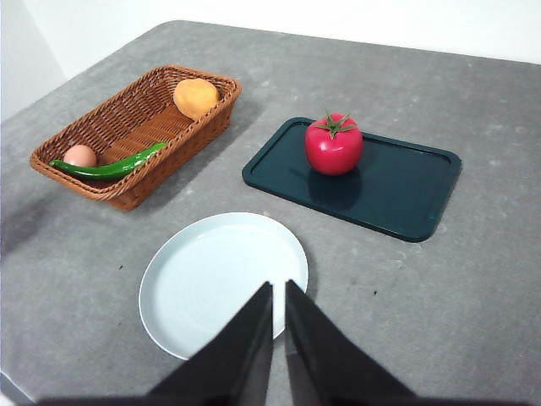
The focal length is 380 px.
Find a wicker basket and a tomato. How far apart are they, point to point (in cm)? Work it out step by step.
Wicker basket: at (128, 190), depth ≈ 48.6 cm
Tomato: at (334, 144), depth ≈ 46.6 cm
Gap in the image plane ≈ 26.6 cm
Depth gap = 48.6 - 46.6 = 2.0 cm
Straight-line distance = sqrt(gap in the image plane^2 + depth gap^2) = sqrt(26.6^2 + 2.0^2) = 26.7 cm
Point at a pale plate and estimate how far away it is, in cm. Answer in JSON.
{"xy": [195, 288], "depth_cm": 42.3}
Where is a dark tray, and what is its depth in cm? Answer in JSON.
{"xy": [406, 190], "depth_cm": 48.2}
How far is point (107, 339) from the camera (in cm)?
40.1
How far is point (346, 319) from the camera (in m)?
0.383
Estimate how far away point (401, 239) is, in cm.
43.7
